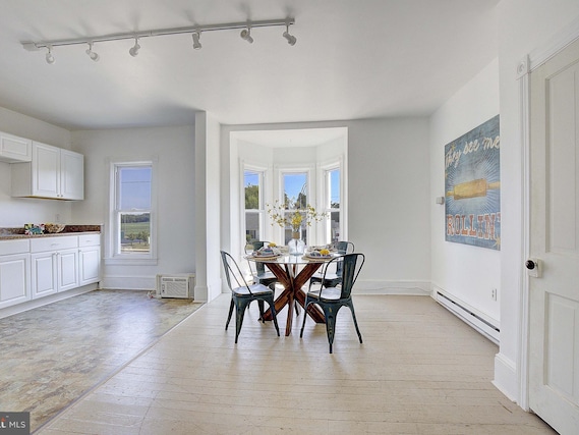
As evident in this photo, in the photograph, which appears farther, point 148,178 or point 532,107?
point 148,178

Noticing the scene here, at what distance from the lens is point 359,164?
4585 mm

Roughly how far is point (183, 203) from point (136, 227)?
97 centimetres

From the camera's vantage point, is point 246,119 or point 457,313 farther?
point 246,119

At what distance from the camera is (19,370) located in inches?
92.1

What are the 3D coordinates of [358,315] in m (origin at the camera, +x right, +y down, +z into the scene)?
(0.84, 1.19, 3.64)

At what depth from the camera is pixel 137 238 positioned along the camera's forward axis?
5064mm

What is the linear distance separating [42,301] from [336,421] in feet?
14.4

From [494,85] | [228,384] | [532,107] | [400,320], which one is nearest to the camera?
[532,107]

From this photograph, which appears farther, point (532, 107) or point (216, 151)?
point (216, 151)

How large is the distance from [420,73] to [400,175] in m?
1.70

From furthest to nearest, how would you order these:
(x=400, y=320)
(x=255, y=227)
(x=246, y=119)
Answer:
(x=255, y=227)
(x=246, y=119)
(x=400, y=320)

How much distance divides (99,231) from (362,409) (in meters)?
4.90

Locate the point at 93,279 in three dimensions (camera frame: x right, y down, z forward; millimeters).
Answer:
(-3223, 1018, 4811)

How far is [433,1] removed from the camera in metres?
2.08

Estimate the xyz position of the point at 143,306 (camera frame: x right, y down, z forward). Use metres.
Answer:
(-2.02, 1.23, 4.09)

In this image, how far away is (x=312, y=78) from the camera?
3.20 metres

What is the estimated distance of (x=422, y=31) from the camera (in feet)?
7.89

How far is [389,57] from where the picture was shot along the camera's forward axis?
9.16 ft

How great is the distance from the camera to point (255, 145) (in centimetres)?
558

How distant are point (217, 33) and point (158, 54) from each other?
0.69 m

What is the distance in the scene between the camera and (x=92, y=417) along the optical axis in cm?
179

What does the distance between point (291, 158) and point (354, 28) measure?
3539 mm
